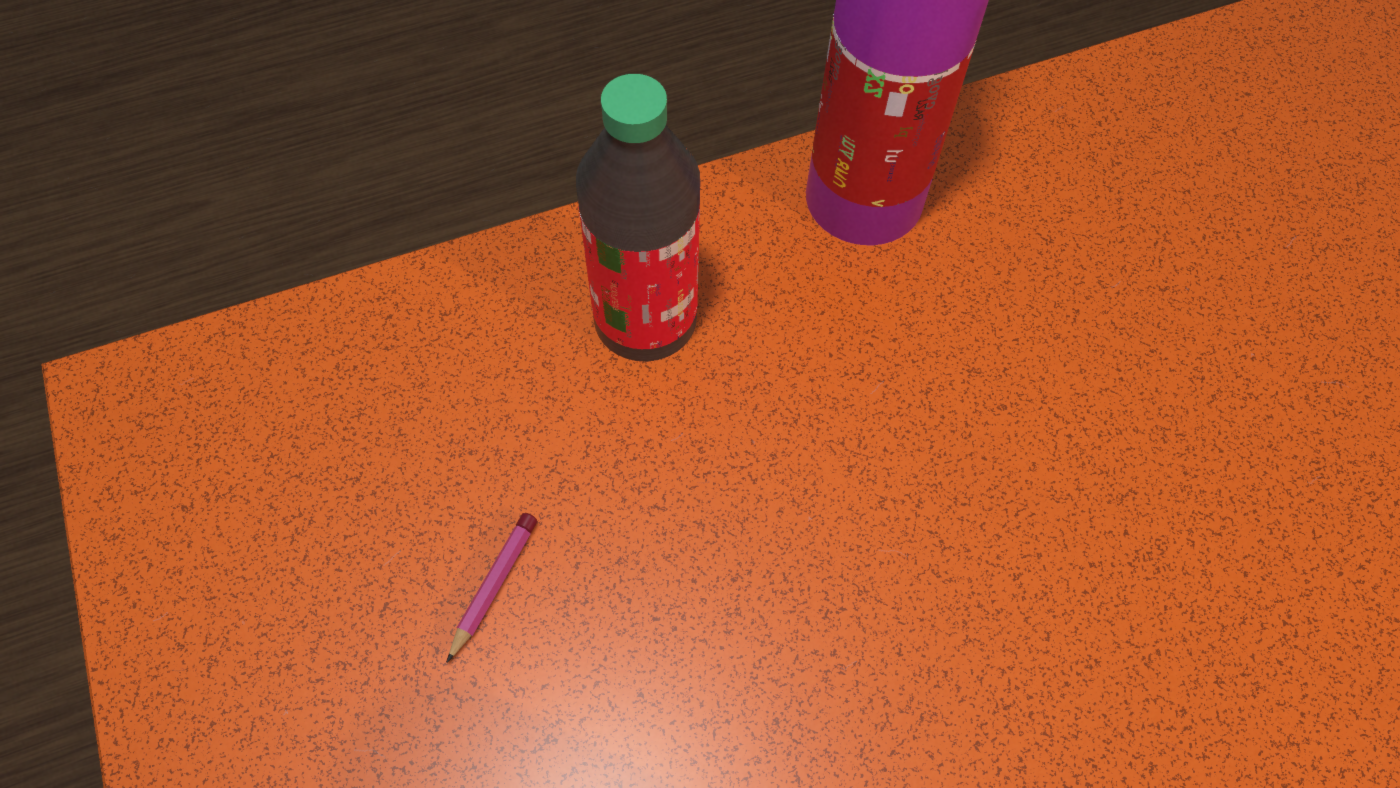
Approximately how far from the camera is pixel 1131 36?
2.620 ft

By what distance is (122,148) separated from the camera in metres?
1.657

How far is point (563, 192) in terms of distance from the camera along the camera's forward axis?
1.633m

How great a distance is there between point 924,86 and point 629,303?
192 mm

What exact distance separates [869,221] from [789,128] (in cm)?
104.5

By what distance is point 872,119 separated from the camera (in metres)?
0.613

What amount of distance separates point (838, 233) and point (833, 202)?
27 mm

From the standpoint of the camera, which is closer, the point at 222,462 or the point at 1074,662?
the point at 1074,662

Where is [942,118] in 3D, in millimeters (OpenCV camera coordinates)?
(133, -151, 622)

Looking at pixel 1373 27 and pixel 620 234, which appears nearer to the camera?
pixel 620 234

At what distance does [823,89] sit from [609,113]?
174 mm

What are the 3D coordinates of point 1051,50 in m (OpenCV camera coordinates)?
(0.550, -0.538, 1.774)

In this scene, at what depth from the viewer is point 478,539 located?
620 mm

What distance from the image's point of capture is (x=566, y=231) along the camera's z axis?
0.714m

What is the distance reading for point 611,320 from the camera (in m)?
0.641

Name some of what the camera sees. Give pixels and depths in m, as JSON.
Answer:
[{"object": "pencil", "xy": [492, 582], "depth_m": 0.599}]

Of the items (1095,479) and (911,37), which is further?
(1095,479)

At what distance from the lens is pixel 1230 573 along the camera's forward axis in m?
0.617
